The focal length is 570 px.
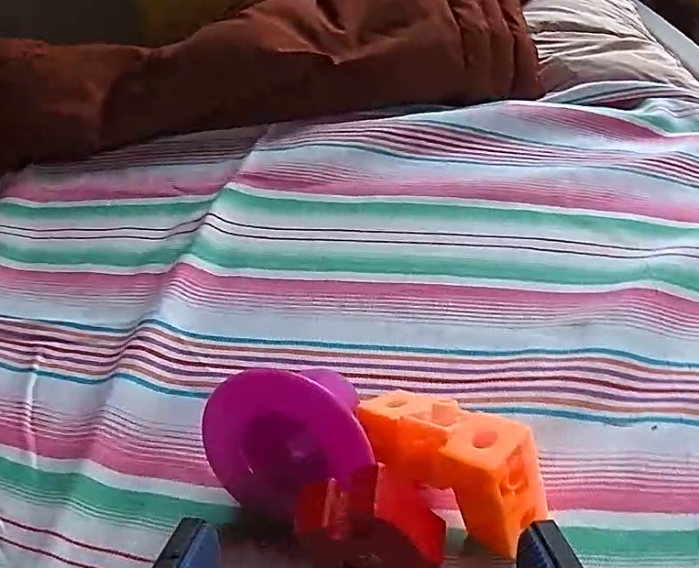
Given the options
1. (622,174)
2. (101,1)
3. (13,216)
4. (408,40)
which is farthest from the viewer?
(101,1)

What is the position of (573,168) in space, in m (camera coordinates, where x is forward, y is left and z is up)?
(0.314, -0.131, 0.073)

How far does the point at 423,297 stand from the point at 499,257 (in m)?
0.046

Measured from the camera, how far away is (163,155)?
1.225ft

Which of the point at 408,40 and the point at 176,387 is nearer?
the point at 176,387

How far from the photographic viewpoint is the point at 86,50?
1.262ft

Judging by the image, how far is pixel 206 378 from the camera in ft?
0.721

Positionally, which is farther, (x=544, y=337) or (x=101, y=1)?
(x=101, y=1)

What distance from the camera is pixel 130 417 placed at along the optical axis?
20.5 centimetres

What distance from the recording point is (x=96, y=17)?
855 millimetres

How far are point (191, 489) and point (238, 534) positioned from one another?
2.6cm

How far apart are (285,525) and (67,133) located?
34.1 cm

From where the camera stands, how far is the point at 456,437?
151 millimetres

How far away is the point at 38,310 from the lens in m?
0.264

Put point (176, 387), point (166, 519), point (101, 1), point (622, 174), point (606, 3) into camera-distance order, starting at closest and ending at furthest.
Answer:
point (166, 519) < point (176, 387) < point (622, 174) < point (606, 3) < point (101, 1)

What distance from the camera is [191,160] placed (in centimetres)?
36.0

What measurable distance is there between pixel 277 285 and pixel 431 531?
0.145 metres

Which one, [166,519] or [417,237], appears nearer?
[166,519]

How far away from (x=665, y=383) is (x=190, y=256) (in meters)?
0.225

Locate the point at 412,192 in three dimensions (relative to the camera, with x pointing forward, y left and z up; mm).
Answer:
(305, -34, 50)

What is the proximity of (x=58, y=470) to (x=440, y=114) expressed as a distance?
0.968 feet

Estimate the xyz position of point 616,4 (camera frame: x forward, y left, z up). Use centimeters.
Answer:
(52.5, -28.8, 32.6)

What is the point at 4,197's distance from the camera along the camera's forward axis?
0.353 meters
